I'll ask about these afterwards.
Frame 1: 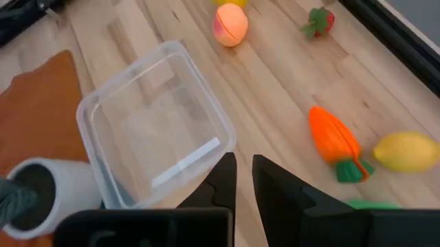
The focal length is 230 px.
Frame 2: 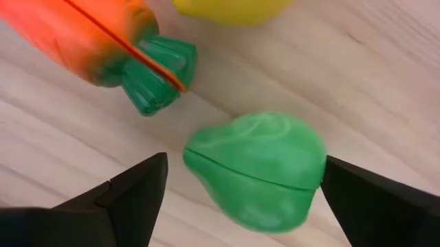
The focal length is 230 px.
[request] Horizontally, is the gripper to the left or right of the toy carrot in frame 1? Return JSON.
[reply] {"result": "left"}
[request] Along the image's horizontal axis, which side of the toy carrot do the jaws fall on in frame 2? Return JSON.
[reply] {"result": "right"}
